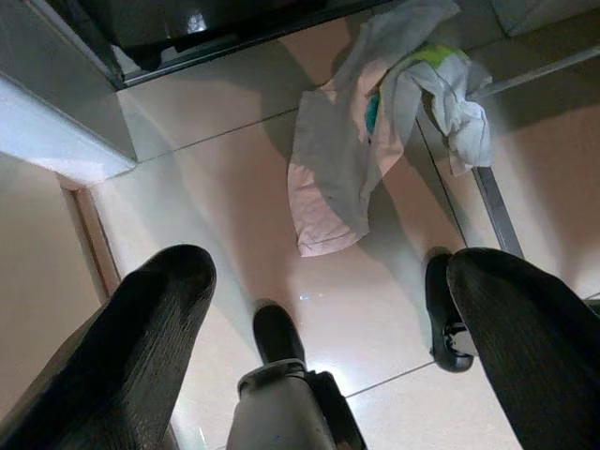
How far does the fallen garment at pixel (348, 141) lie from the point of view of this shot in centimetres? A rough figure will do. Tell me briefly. From the lens, the fallen garment at pixel (348, 141) is about 63 centimeters away.
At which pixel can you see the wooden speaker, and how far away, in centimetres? I can't see the wooden speaker here.
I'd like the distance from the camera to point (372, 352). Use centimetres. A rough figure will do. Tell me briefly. Point (372, 352) is at a depth of 64 centimeters.
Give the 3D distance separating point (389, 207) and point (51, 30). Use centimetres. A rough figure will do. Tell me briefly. Measured point to point, point (389, 207) and point (51, 30) are 52 centimeters apart.
